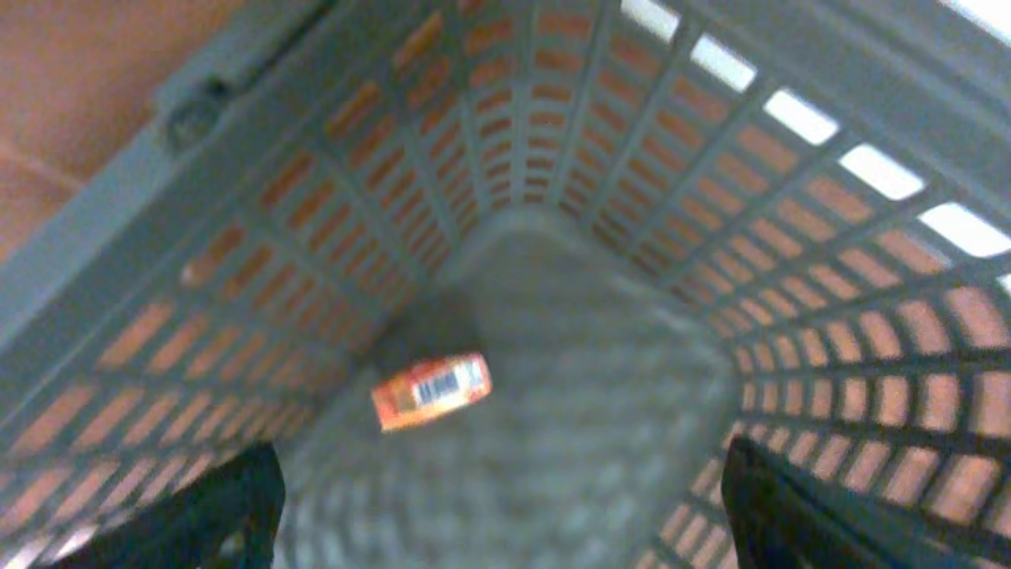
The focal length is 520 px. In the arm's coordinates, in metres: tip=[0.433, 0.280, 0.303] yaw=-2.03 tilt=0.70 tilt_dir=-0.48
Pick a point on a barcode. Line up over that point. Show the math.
Barcode: pixel (444, 386)
Going straight down, the gripper lands at: (498, 427)
Error right in the picture ≈ -0.034 m
Error up in the picture ≈ 0.027 m
Picture right, in the arm's axes = (cos(yaw), sin(yaw)) = (cos(-2.03), sin(-2.03)) = (-0.443, -0.896)
Picture up, in the arm's axes = (-sin(yaw), cos(yaw)) = (0.896, -0.443)
Move = error right · picture right + error up · picture up = -0.034 · (-0.443, -0.896) + 0.027 · (0.896, -0.443) = (0.039, 0.019) m
New position = tip + move = (0.433, 0.280) + (0.039, 0.019) = (0.472, 0.299) m
Length of the move = √(0.039² + 0.019²) = 0.043 m
Lined up before the move (within 0.02 m)? 0.043 ≥ 0.02, so no
